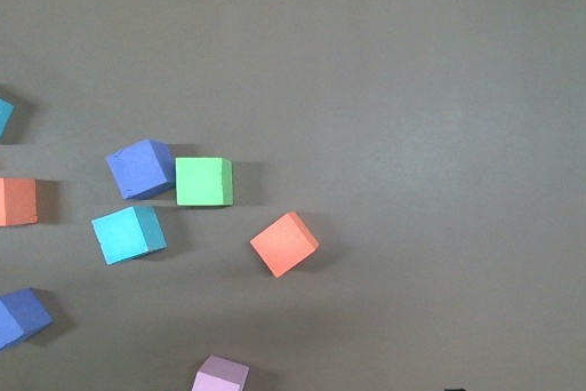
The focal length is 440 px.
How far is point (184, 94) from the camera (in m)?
0.607
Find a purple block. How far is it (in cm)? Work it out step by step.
Position in the image: (142, 168)
Opposite edges: (117, 181), (172, 157)
Apparent size = √((172 − 117)² + (181 − 157)²) = 60 px
Physical size ≈ 7.7 cm
Depth = focal length × physical size ÷ apparent size = 440 × 7.7 ÷ 60 = 56.5 cm
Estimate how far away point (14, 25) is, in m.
0.603
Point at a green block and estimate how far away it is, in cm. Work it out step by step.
Position in the image: (202, 177)
Opposite edges: (204, 158), (204, 205)
Apparent size = 205 − 158 = 47 px
Physical size ≈ 5.9 cm
Depth = focal length × physical size ÷ apparent size = 440 × 5.9 ÷ 47 = 55.2 cm
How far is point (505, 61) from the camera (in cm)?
59.5
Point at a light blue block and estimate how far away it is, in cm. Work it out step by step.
Position in the image: (129, 233)
Opposite edges: (121, 211), (136, 256)
Apparent size = √((136 − 121)² + (256 − 211)²) = 47 px
Physical size ≈ 6.1 cm
Depth = focal length × physical size ÷ apparent size = 440 × 6.1 ÷ 47 = 57.1 cm
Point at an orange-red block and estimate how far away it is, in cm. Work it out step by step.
Position in the image: (5, 200)
Opposite edges: (6, 178), (6, 225)
Apparent size = 225 − 178 = 47 px
Physical size ≈ 6.1 cm
Depth = focal length × physical size ÷ apparent size = 440 × 6.1 ÷ 47 = 57.1 cm
